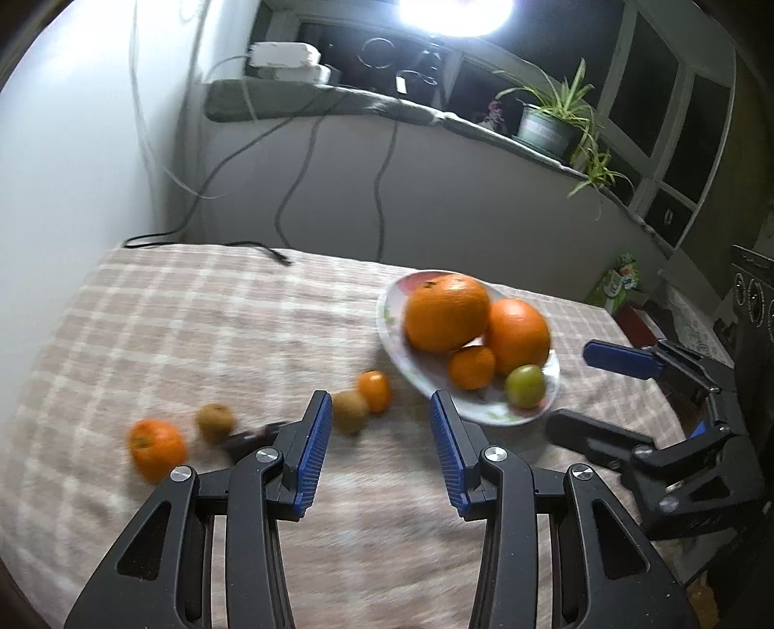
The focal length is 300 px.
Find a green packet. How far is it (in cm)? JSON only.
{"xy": [617, 283], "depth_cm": 72.0}
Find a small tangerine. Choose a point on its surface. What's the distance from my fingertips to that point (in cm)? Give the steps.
Where the fingertips would meet: pixel (380, 398), depth ≈ 13.1 cm
Small tangerine: pixel (374, 391), depth ≈ 20.0 cm
Forward = object depth − fingertip depth = 20.0 − 13.1 = 6.9 cm
Right of the fingertips ≈ -0.5 cm
Down from the fingertips ≈ 1.3 cm
Distance = √(forward² + right² + down²) = √(6.9² + (-0.5)² + 1.3²) = 7.0 cm
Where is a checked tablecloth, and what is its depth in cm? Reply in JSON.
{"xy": [194, 329], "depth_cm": 21.3}
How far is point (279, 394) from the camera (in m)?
0.198
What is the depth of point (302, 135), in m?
0.438
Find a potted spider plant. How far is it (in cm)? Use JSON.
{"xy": [557, 116], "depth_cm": 47.2}
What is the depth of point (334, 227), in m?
0.583
